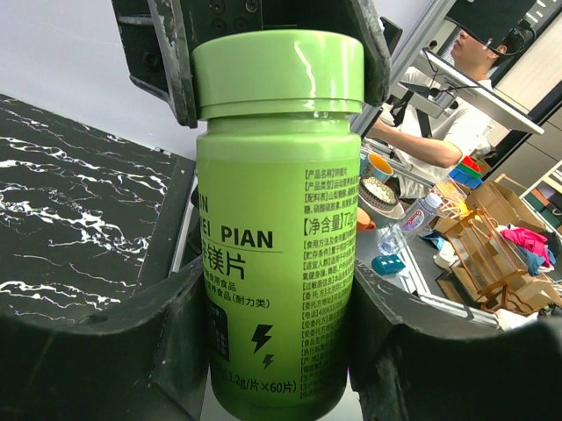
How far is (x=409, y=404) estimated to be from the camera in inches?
2.71

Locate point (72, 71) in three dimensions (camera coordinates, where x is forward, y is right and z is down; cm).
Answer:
(66.1, -41.0, -27.8)

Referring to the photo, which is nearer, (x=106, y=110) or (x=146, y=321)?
(x=146, y=321)

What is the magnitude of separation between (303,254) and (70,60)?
0.759m

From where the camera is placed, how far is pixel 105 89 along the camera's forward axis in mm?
687

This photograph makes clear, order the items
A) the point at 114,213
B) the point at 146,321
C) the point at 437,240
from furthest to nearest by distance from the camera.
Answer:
the point at 437,240
the point at 114,213
the point at 146,321

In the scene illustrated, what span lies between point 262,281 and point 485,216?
9.932 ft

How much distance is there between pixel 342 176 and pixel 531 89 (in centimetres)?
414.4

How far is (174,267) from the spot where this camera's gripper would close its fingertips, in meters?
0.411

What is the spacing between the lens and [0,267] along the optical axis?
403 mm

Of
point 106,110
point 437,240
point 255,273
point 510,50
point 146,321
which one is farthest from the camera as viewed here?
point 437,240

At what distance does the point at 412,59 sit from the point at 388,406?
777 mm

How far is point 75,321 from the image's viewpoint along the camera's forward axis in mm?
398

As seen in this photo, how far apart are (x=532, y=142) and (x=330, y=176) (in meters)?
4.579

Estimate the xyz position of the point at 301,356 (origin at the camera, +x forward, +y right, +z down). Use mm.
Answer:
(98, 6, 41)

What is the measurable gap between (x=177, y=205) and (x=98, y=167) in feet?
0.491

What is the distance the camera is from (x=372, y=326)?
9.1 cm

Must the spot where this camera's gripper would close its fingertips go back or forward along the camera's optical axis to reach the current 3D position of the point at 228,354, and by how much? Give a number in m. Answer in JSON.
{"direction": "back", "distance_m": 0.048}

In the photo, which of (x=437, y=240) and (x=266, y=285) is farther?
(x=437, y=240)

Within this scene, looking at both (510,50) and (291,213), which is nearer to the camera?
(291,213)

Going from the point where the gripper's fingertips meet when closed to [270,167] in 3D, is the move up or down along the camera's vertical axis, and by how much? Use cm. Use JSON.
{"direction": "up", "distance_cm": 3.1}

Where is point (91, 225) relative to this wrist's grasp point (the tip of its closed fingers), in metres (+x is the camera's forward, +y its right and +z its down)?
(0.355, -0.281, -0.001)

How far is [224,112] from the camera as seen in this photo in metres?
0.085

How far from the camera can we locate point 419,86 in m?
0.845

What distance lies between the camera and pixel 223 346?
10.2 centimetres

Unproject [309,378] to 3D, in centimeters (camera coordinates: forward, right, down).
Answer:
(10.0, 0.8, 4.9)

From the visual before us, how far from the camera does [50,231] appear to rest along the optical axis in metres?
0.466
